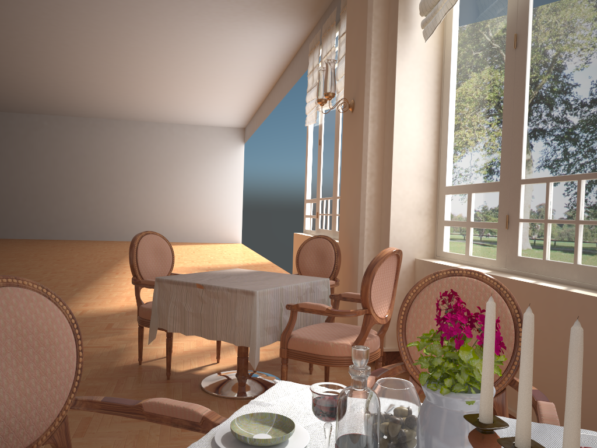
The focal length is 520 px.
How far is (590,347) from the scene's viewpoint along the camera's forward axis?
6.82ft

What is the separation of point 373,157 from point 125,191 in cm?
1481

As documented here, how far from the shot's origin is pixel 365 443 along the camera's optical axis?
0.70 m

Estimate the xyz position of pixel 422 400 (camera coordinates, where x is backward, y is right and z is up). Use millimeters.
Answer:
(-3093, 745, -1017)

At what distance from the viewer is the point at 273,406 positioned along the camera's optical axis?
1.10 m

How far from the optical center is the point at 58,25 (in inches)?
328

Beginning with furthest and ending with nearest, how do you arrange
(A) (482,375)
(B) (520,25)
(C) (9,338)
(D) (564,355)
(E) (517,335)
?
1. (B) (520,25)
2. (D) (564,355)
3. (E) (517,335)
4. (C) (9,338)
5. (A) (482,375)

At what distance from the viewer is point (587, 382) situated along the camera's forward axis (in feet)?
6.84

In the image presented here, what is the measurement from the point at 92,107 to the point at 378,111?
1329 cm

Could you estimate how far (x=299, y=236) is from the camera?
7.50 metres

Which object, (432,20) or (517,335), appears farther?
(432,20)

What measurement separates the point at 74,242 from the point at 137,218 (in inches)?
87.4

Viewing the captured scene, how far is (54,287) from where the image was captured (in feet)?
22.8

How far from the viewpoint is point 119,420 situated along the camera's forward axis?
2.65m

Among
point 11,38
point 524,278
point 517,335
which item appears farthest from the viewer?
point 11,38

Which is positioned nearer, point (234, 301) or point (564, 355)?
point (564, 355)

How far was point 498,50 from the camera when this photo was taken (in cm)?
303

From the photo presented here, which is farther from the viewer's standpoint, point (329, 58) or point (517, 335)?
point (329, 58)

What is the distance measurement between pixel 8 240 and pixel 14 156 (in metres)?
2.79

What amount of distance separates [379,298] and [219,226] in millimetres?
15445

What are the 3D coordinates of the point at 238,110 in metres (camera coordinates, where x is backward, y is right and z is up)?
(-14.83, -1.71, 3.43)

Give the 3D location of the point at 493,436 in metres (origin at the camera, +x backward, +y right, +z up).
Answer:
(-0.60, 0.23, -0.24)

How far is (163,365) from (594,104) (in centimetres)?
302
